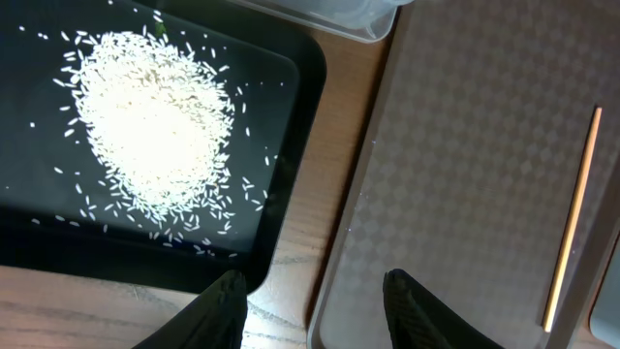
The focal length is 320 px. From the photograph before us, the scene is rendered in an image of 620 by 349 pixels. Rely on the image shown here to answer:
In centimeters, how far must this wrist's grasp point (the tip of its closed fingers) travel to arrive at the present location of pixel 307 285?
19.1

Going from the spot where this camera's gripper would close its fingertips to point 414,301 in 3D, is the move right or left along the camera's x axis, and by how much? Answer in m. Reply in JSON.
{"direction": "right", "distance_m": 0.024}

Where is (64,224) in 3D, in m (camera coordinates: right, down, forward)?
(-0.176, 0.035, 0.220)

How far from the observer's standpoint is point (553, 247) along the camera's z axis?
12.98 inches

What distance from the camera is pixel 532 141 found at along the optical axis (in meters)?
0.301

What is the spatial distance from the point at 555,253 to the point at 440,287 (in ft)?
0.457

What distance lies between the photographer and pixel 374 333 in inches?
11.68

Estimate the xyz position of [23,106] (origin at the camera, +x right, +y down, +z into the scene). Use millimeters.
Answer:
(-189, -45, 203)

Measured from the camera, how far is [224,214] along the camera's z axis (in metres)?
0.245

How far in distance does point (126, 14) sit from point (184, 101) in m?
0.066

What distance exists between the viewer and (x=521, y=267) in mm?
324

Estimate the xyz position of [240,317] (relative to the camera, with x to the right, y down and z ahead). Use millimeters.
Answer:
(-21, 41, 91)

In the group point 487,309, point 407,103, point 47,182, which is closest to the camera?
point 47,182

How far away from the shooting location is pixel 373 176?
269mm

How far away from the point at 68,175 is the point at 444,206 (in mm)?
301

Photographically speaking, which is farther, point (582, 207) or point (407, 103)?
point (582, 207)

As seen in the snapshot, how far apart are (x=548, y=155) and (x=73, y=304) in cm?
43.7

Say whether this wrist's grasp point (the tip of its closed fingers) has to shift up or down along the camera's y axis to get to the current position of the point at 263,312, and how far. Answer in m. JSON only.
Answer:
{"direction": "down", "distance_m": 0.085}

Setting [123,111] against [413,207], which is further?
[413,207]

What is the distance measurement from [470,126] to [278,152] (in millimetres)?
175

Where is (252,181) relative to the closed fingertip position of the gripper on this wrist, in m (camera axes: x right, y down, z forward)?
(-0.046, -0.028, 0.151)

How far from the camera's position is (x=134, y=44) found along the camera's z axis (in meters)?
0.211

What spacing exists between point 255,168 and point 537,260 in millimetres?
307

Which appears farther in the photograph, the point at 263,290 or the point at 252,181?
the point at 263,290

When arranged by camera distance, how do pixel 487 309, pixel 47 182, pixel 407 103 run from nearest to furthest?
pixel 47 182 < pixel 407 103 < pixel 487 309

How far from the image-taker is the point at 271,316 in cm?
27.3

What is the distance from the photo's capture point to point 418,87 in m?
0.265
